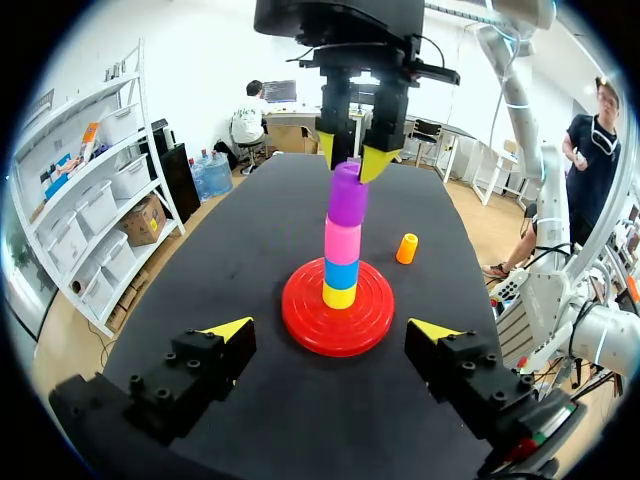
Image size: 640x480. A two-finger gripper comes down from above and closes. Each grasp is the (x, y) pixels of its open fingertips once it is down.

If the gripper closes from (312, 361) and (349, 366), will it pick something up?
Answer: No

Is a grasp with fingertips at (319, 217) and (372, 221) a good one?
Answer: Yes

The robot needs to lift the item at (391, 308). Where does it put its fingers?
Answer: [[316, 214], [374, 220]]

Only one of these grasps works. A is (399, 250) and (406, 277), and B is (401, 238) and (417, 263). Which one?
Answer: B

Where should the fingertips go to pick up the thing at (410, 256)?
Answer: [[394, 246], [419, 255]]

